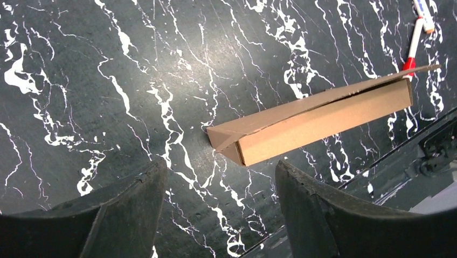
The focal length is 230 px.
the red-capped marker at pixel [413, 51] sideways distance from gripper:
right by 0.328 meters
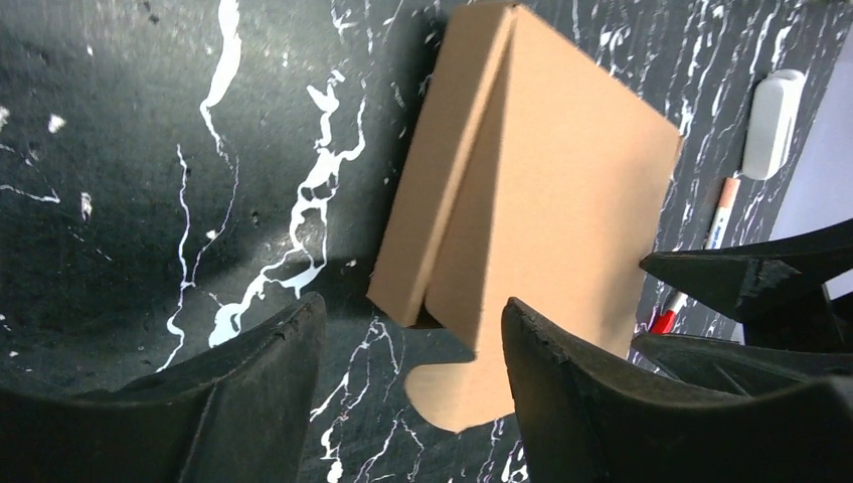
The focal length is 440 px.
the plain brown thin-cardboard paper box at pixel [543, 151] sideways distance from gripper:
right by 0.054 meters
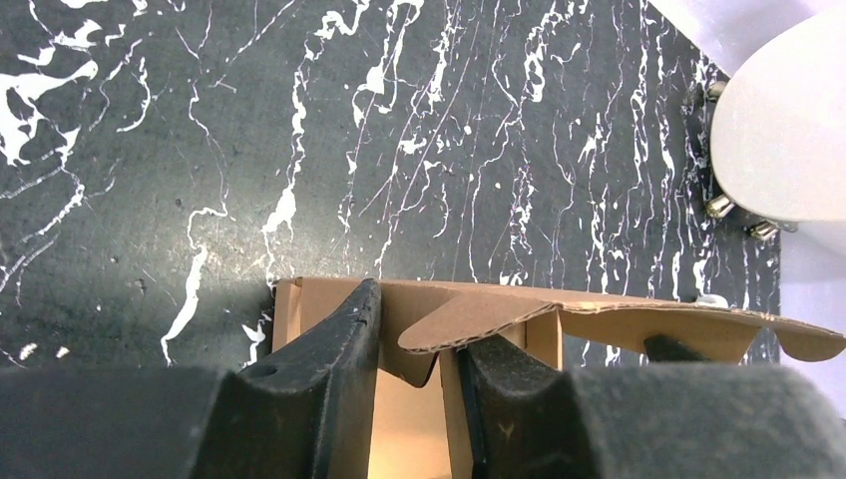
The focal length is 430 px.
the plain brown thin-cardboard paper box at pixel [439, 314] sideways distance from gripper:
right by 0.009 meters
